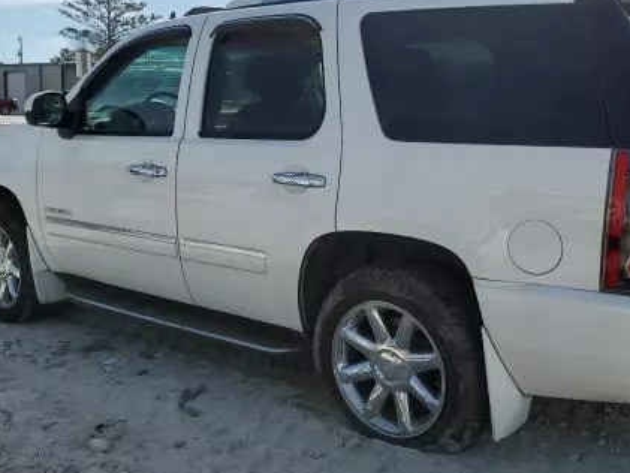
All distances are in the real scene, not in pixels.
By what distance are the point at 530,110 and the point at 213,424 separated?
2.05m

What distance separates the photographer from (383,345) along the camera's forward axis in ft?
11.0

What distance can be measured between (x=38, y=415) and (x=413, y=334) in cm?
187

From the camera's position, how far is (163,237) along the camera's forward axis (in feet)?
13.4

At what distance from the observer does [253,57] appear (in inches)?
149

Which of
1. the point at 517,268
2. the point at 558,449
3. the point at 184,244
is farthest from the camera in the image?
the point at 184,244

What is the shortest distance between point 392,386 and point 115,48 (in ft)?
8.13

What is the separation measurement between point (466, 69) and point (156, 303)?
2217mm

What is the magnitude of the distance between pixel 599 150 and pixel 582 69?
0.33 meters

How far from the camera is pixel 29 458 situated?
3447mm

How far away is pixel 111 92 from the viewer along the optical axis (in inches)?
178

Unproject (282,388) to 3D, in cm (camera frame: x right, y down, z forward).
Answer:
(-17, 79, 413)

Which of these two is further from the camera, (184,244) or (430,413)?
(184,244)

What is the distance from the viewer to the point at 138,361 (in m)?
4.59

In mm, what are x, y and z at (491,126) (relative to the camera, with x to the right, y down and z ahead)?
(670, -417, 2932)

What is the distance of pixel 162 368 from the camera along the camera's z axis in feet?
14.6

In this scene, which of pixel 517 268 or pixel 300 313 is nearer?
pixel 517 268

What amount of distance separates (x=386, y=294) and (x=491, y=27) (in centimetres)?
115

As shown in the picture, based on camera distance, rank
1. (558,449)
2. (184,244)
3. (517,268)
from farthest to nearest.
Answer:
(184,244) → (558,449) → (517,268)

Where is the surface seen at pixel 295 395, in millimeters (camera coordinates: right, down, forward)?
(-96, 807, 4033)

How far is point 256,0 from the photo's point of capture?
12.9ft

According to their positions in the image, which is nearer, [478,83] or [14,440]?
[478,83]

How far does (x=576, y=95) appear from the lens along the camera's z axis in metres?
2.77
